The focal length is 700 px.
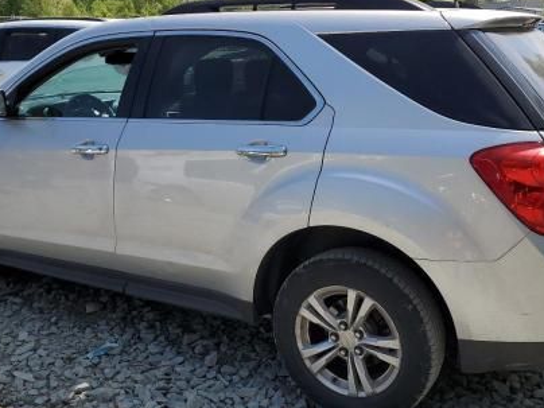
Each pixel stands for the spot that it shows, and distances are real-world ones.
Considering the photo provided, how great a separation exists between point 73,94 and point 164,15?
0.73 metres

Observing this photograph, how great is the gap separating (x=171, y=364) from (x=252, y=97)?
1.50 meters

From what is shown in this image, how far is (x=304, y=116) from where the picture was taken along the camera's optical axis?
10.4ft

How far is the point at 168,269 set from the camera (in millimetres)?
3644

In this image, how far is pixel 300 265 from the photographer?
318cm

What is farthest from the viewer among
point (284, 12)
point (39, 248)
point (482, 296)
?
point (39, 248)

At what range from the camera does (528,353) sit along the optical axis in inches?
112

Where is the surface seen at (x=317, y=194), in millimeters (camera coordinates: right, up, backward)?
(197, 41, -3056)

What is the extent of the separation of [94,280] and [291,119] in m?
1.57

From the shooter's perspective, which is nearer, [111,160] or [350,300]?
[350,300]

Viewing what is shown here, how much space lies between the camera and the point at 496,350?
2861 millimetres

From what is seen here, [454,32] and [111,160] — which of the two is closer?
[454,32]

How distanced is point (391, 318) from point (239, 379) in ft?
3.39

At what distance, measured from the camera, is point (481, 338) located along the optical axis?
286 cm

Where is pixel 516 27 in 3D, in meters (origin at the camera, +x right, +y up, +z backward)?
(1.12, 0.81, -3.24)

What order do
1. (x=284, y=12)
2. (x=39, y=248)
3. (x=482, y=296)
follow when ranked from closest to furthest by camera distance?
(x=482, y=296) < (x=284, y=12) < (x=39, y=248)

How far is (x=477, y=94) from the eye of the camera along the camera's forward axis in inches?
113

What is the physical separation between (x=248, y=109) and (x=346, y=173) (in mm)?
658

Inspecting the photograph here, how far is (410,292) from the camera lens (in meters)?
2.91

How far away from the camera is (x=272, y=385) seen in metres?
3.54

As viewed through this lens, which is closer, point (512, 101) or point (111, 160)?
point (512, 101)

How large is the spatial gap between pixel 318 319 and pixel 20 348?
72.9 inches

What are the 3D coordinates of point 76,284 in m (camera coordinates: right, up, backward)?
(-1.38, -0.57, -4.86)
